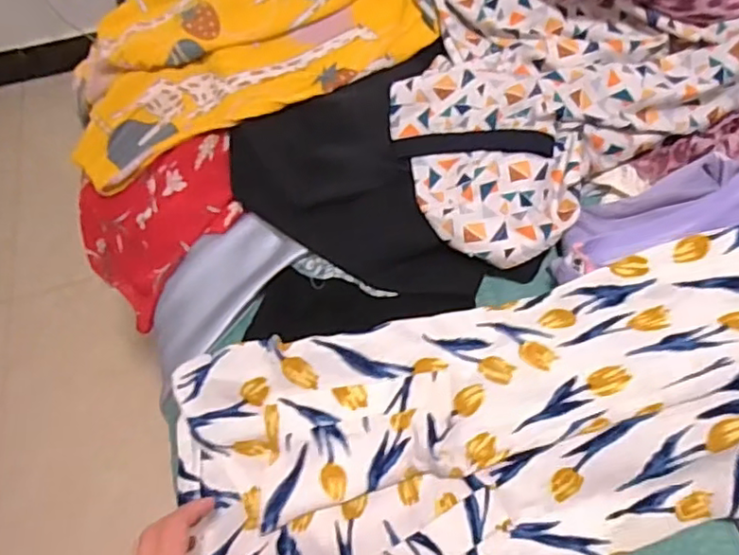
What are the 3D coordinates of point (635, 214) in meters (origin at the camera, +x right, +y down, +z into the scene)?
(0.251, -0.060, 0.582)

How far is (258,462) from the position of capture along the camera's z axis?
20.96 inches

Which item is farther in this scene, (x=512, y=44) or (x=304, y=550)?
(x=512, y=44)

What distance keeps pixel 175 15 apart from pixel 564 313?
528mm

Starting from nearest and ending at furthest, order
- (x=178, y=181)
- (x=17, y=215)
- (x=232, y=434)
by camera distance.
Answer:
1. (x=232, y=434)
2. (x=178, y=181)
3. (x=17, y=215)

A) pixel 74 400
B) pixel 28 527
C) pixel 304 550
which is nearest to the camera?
pixel 304 550

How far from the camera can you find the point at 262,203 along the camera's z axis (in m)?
0.62

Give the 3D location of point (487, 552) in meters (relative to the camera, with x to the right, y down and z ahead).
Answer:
(0.086, 0.201, 0.468)

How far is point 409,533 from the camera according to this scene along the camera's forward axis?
0.48 m

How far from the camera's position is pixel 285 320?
0.56 meters

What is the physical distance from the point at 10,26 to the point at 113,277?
1002 millimetres

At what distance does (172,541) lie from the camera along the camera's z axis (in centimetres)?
43.2

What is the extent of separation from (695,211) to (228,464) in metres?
0.45

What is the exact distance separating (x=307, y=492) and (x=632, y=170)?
42.9 cm

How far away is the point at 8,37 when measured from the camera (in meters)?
1.41

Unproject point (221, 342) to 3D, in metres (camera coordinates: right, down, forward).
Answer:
(-0.144, 0.062, 0.601)

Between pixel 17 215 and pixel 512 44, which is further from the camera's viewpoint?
pixel 17 215

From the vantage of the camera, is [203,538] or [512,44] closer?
[203,538]

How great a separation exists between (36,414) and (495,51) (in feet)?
3.32

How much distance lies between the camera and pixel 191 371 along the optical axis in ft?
1.87

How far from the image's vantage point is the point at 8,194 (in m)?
1.35

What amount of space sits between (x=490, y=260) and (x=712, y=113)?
262mm

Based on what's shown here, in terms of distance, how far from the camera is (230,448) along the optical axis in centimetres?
53.8
